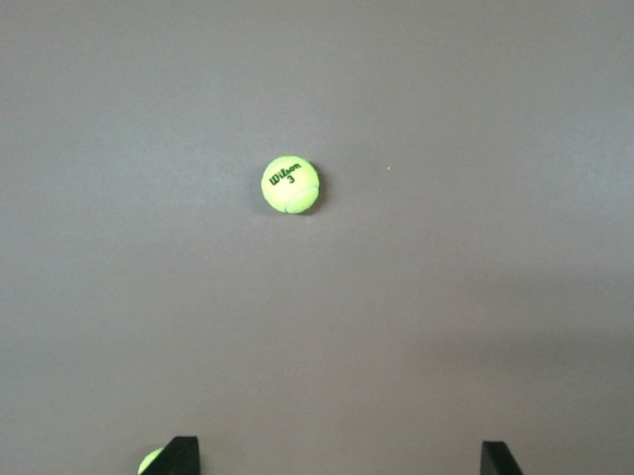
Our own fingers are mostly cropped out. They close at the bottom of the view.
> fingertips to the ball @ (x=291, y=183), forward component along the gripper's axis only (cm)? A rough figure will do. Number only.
40
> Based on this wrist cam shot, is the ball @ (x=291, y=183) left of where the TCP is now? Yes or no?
Yes.
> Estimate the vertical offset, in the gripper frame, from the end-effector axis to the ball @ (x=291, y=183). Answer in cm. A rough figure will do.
up by 15
